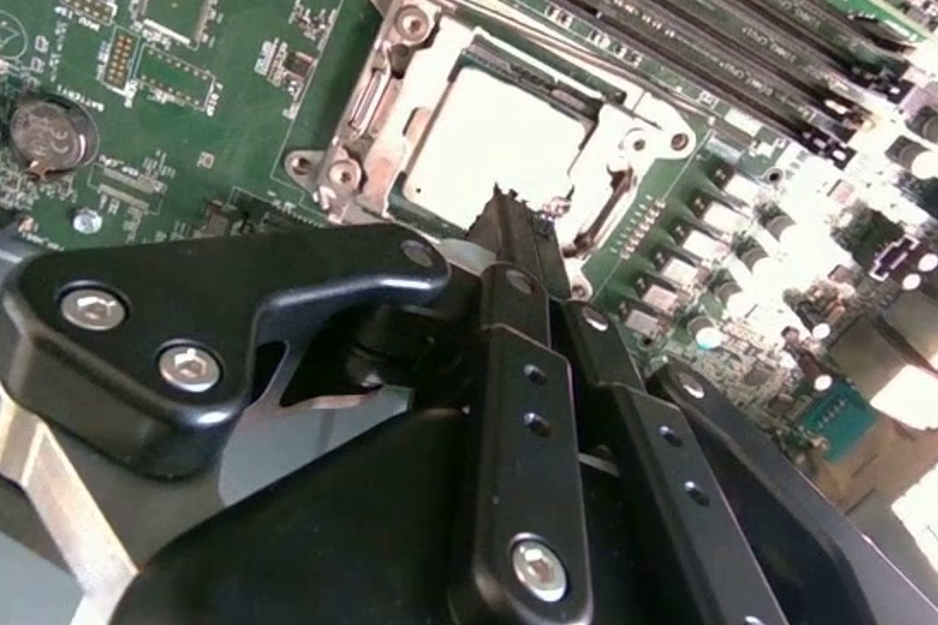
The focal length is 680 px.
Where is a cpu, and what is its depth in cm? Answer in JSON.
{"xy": [490, 139], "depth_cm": 18.7}
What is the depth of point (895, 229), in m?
0.200
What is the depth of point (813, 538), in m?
0.091
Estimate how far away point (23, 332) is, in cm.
6.7
